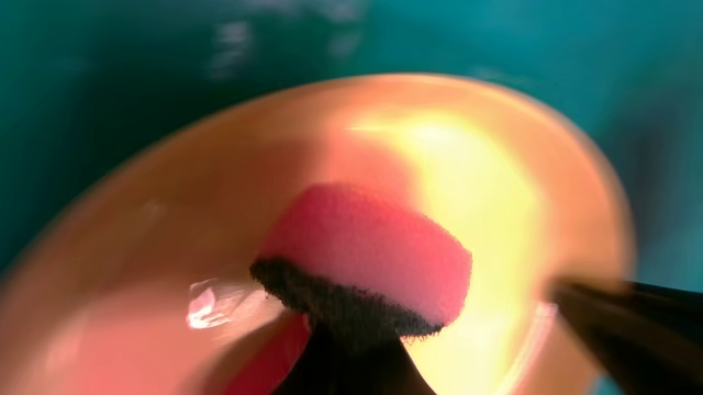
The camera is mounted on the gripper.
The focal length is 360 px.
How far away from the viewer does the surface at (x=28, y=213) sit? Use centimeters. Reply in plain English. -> Estimated at 7.9 centimeters.
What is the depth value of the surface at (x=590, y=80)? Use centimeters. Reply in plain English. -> I'd estimate 11.2 centimeters.
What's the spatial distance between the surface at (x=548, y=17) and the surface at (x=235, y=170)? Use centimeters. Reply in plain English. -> They're about 9.6 centimeters apart.
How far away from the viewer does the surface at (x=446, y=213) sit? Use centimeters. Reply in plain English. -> Somewhere near 11.2 centimeters.
